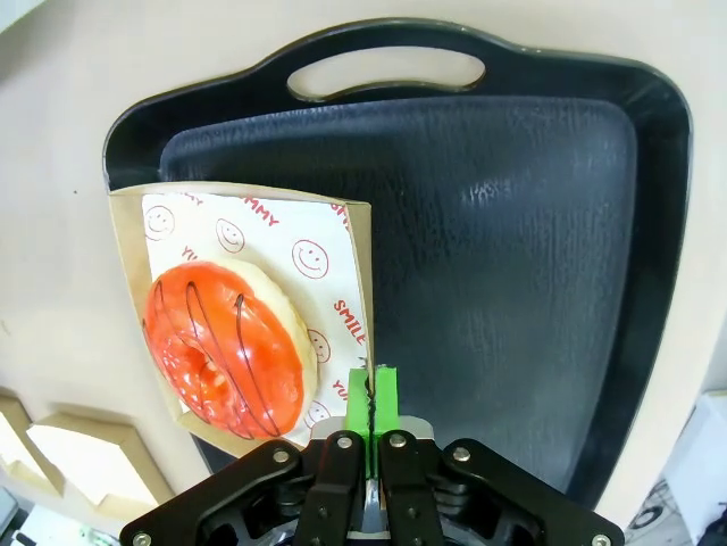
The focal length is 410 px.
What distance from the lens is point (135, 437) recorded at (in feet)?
0.972

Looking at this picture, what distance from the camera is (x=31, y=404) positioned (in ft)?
1.042

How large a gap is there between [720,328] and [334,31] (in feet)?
0.972

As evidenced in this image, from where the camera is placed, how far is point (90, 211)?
21.7 centimetres

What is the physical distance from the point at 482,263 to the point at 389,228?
0.051 metres

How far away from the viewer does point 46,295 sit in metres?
0.251

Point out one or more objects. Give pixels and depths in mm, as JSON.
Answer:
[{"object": "red donut", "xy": [244, 342], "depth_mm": 153}, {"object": "carton", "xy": [244, 191], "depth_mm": 149}]

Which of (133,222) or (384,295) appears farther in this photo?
(384,295)

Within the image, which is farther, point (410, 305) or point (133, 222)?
point (410, 305)

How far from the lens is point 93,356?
10.61 inches

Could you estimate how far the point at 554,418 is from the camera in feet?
0.796

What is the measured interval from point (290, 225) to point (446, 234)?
85 millimetres

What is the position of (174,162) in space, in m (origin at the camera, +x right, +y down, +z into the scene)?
(-0.100, -0.063, 0.195)

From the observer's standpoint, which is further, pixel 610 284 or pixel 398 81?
pixel 610 284

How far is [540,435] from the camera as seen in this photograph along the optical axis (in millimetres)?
250

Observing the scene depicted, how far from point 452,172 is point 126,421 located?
317 mm

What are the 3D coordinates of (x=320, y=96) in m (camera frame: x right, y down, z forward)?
(-0.020, -0.085, 0.174)

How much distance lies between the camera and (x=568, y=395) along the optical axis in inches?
9.21
